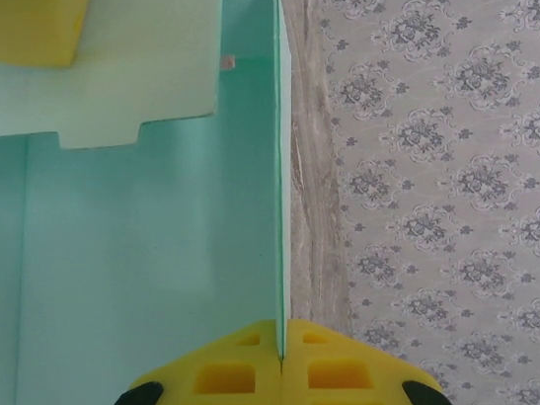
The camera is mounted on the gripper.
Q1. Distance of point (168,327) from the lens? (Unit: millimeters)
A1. 127 millimeters

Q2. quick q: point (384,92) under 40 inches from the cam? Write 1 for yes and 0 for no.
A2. 1

